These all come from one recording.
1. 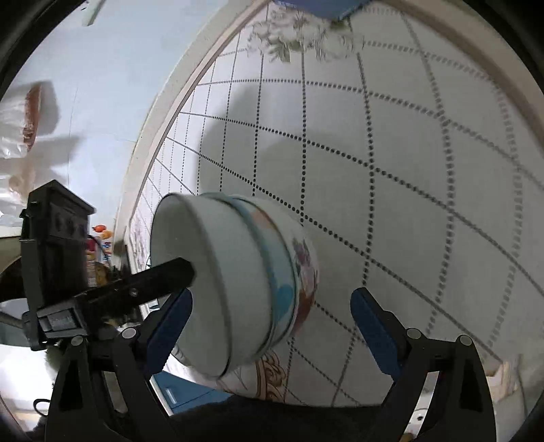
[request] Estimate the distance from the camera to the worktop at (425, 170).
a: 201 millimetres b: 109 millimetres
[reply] b
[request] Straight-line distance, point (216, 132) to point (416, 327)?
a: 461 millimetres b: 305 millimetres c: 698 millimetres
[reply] b
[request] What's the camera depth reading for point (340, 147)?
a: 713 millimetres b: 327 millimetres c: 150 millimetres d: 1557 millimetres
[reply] c
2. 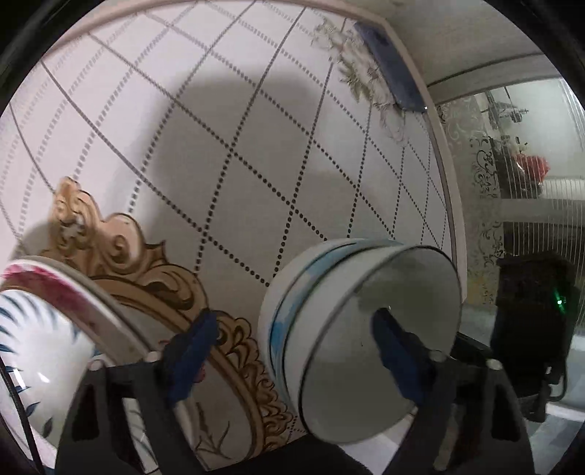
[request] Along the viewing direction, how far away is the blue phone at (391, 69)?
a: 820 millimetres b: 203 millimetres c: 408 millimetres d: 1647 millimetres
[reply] b
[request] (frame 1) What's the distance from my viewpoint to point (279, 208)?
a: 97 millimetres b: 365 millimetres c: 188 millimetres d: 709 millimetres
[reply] c
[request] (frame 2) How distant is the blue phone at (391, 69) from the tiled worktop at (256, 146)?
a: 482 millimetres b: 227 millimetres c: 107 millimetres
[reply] b
